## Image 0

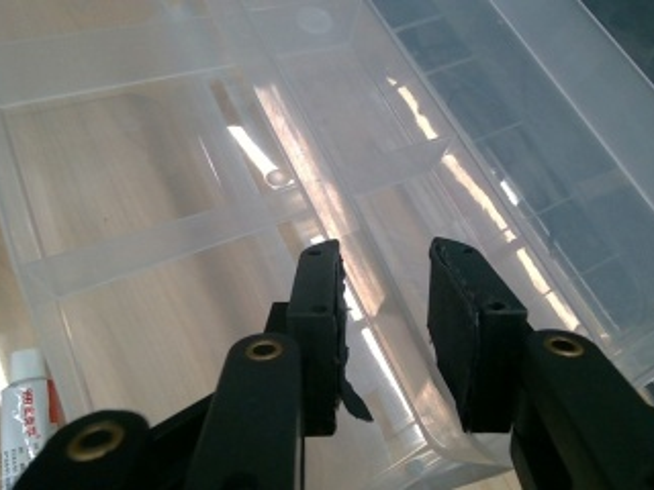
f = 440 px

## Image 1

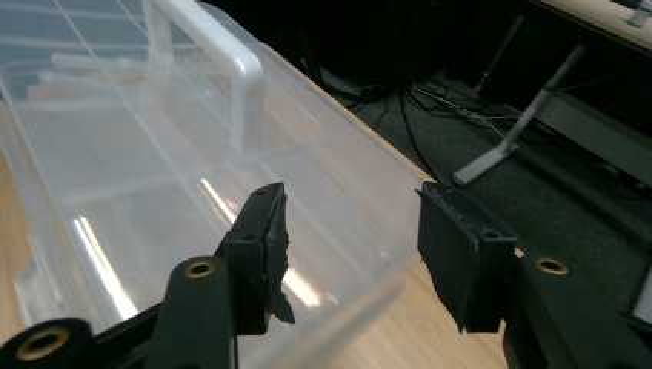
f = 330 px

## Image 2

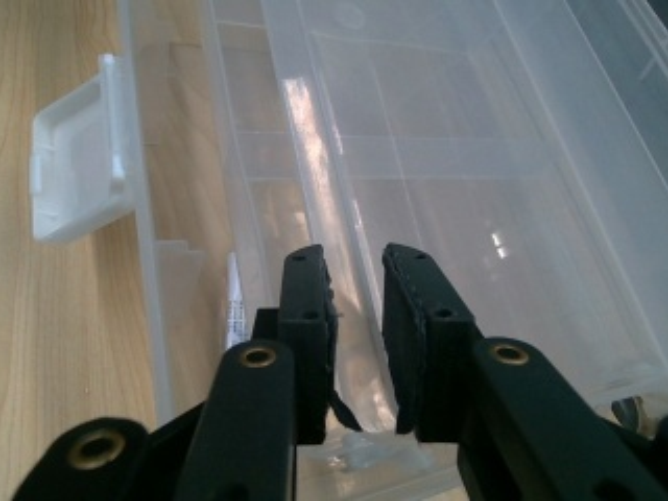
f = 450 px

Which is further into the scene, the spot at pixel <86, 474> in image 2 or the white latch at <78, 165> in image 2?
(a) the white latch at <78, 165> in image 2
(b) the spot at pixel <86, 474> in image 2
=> (a) the white latch at <78, 165> in image 2
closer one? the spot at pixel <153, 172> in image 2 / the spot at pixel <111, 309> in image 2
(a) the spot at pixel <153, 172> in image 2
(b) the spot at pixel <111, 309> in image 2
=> (b) the spot at pixel <111, 309> in image 2
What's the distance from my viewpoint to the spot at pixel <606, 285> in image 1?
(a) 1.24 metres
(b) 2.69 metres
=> (a) 1.24 metres
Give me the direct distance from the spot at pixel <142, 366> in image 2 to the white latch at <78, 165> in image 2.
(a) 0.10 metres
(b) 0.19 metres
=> (a) 0.10 metres
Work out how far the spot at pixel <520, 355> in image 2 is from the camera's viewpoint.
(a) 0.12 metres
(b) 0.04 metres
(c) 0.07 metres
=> (c) 0.07 metres
